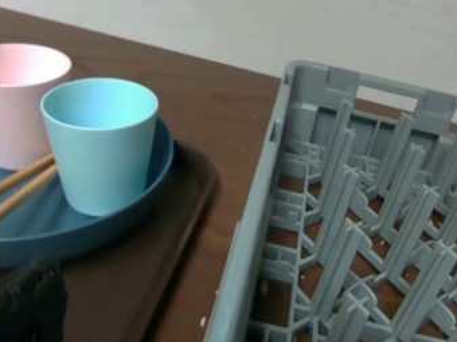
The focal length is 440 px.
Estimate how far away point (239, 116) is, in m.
0.50
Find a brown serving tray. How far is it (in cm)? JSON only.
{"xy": [118, 276], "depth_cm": 28.4}
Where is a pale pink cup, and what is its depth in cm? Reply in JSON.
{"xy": [8, 73], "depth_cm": 33.7}
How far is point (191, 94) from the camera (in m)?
0.53
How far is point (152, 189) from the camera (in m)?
0.30
